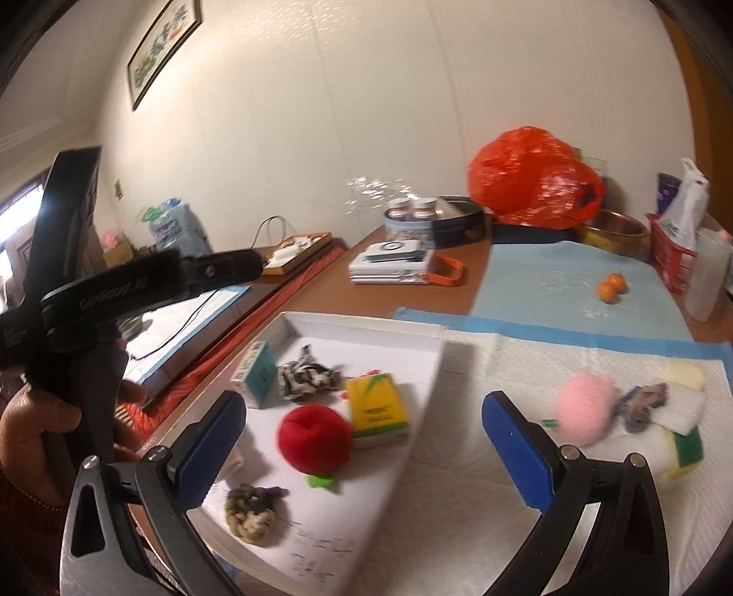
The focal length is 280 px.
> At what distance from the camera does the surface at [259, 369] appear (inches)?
13
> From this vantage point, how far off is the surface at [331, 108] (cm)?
76
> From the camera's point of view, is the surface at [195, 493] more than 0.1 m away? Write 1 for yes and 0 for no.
0
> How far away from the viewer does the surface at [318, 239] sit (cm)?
102
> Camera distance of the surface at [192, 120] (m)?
1.02
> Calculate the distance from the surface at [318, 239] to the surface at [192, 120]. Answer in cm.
103
